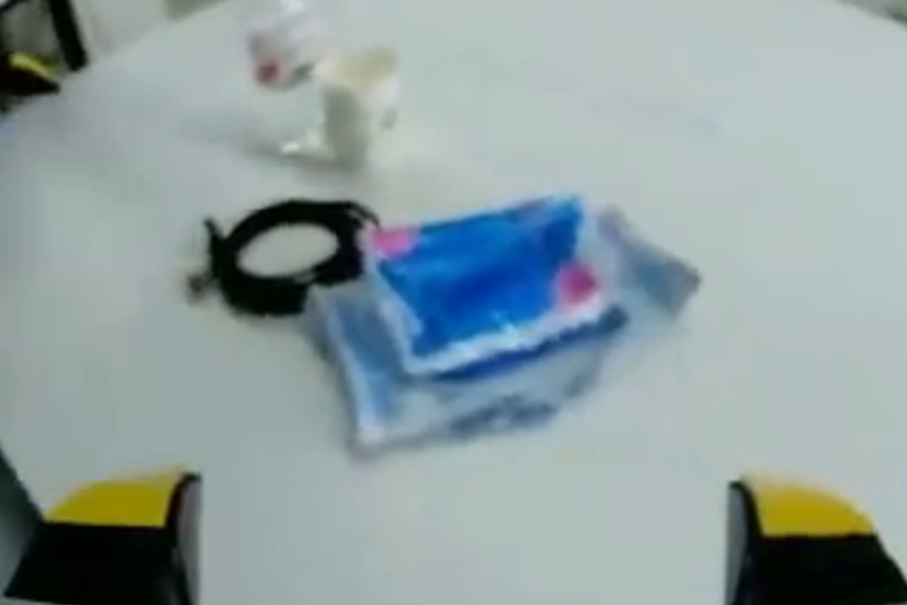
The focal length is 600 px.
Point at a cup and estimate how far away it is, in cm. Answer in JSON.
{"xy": [357, 83], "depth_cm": 45.2}
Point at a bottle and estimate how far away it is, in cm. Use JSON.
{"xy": [283, 32], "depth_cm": 42.5}
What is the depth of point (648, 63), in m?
0.61
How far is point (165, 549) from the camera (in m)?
0.07
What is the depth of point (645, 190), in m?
0.44
